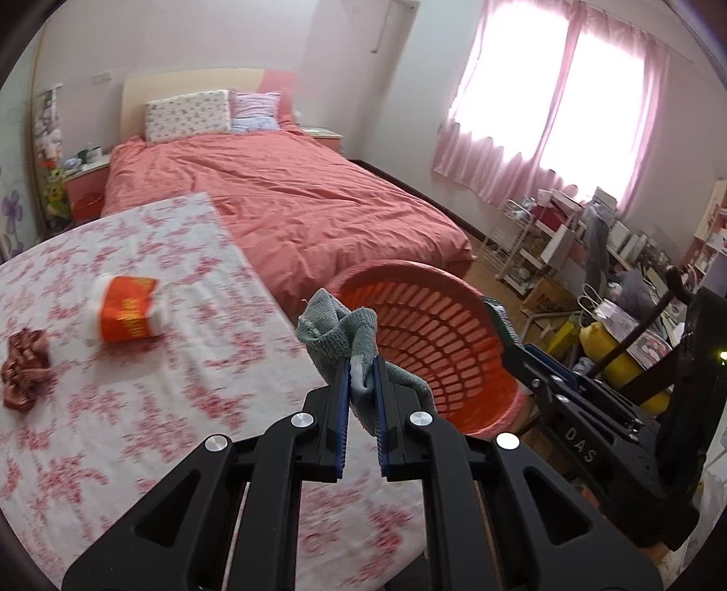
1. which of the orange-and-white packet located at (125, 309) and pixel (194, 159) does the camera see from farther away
Pixel (194, 159) is more distant.
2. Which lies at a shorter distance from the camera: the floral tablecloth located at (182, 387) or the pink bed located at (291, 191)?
The floral tablecloth, it seems.
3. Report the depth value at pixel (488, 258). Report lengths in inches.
The camera is 84.1 in from pixel (488, 258).
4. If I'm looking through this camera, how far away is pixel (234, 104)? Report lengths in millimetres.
Roughly 1646 mm from the viewpoint.
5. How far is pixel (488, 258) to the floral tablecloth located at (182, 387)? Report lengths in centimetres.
Best guess: 231.3 cm.
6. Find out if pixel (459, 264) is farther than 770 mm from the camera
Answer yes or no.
yes
